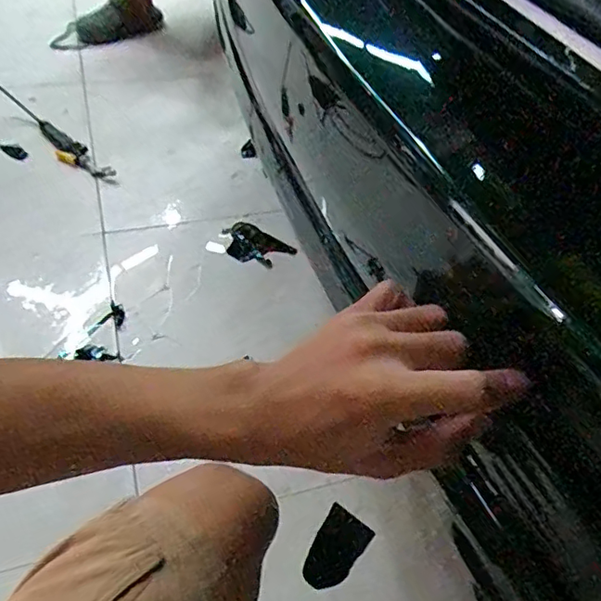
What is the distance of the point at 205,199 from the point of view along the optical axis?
3.914 ft

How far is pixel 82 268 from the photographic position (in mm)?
1090

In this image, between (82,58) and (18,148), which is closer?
(18,148)

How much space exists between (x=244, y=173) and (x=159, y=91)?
35.2 centimetres

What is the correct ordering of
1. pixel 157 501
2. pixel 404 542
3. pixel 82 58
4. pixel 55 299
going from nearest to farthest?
pixel 157 501 → pixel 404 542 → pixel 55 299 → pixel 82 58

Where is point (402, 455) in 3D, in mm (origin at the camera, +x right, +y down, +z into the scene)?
(49, 74, 272)

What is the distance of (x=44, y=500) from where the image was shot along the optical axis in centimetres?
73.2

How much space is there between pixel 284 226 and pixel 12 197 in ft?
1.74

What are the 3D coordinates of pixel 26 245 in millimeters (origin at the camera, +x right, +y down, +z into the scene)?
(-514, -104, 1066)

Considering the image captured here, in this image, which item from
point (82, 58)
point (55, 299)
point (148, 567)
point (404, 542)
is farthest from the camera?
point (82, 58)

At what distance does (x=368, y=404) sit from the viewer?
248 mm

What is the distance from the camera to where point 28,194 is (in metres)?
1.10

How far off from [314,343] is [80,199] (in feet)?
3.21

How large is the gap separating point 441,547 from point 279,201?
2.319 ft

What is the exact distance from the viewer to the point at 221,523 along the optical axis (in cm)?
47.0

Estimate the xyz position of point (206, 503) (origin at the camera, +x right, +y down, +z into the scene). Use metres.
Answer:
(-0.079, 0.170, 0.475)

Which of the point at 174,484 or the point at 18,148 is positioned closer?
the point at 174,484

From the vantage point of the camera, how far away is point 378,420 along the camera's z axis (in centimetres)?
25.6

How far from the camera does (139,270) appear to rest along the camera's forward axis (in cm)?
111.4

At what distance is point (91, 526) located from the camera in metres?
0.46

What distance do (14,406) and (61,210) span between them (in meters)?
0.90

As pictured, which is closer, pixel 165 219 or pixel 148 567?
pixel 148 567

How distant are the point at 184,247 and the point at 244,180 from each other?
0.21m
